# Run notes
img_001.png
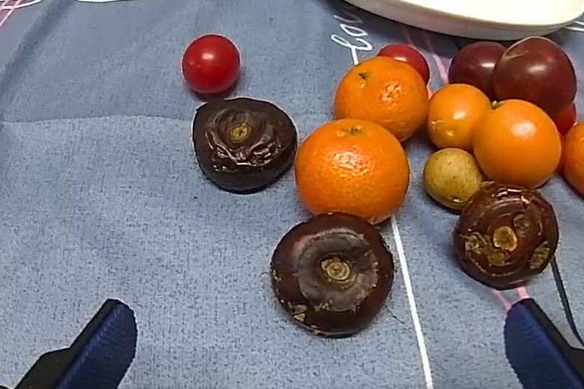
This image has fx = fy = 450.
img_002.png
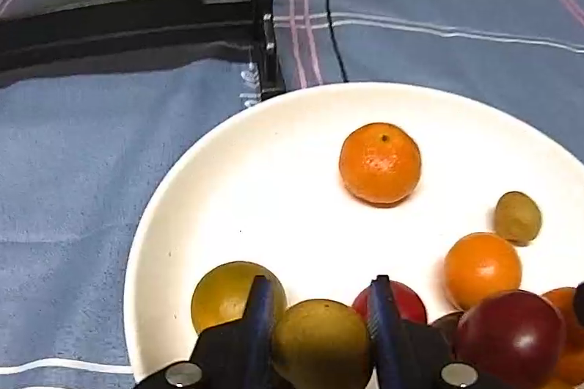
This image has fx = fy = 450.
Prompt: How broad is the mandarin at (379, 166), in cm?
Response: 4 centimetres

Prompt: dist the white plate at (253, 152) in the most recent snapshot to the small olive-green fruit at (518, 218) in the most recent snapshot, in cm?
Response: 14 centimetres

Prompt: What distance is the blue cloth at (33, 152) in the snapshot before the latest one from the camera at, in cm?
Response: 20 centimetres

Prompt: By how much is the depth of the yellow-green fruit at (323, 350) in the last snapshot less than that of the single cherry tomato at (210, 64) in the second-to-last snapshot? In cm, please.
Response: 11 centimetres

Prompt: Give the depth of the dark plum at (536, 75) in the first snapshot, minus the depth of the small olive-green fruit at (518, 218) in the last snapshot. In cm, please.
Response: -4 centimetres

